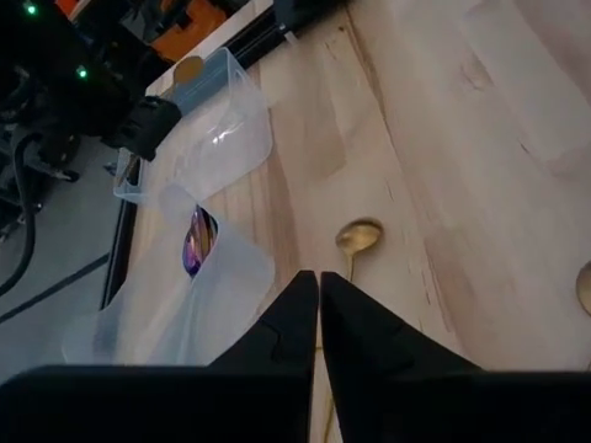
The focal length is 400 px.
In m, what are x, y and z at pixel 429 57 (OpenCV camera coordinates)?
(0.128, -0.158, 0.385)

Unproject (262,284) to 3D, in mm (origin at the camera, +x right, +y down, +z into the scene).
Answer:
(-31, 60, 379)

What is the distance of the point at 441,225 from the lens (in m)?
0.30

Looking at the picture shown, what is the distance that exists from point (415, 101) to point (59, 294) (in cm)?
278.6

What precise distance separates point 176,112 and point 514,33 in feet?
0.98

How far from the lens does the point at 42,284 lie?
9.104ft

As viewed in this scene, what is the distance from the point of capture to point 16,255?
3323mm

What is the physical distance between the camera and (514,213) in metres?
0.27

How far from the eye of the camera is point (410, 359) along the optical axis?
0.06 metres

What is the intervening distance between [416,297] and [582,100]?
7.05 inches

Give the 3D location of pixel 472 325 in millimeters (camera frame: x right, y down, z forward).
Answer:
(113, 67, 257)

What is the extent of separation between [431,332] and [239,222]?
9.59 inches

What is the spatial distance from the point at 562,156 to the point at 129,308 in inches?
18.56

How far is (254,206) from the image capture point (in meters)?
0.44

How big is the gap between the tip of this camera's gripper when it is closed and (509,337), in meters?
0.19

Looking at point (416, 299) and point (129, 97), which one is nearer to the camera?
point (416, 299)

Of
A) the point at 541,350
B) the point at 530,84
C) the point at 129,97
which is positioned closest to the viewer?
the point at 541,350

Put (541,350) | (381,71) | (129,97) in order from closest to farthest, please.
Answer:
(541,350) → (129,97) → (381,71)

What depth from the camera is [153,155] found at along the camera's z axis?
1.162 ft

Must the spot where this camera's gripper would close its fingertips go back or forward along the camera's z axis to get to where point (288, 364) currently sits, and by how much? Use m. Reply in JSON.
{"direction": "back", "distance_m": 0.050}

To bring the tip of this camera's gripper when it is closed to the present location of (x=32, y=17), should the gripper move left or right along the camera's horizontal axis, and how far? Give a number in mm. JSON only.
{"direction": "left", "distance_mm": 204}

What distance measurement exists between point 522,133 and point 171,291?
0.38 metres

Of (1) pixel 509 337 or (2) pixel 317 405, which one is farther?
(2) pixel 317 405

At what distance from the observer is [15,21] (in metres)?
0.28

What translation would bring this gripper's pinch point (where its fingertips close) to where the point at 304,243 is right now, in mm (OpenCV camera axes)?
(1, 0, 262)

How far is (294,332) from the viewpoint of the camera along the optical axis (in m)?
0.07

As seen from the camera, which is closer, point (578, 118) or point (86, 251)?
point (578, 118)
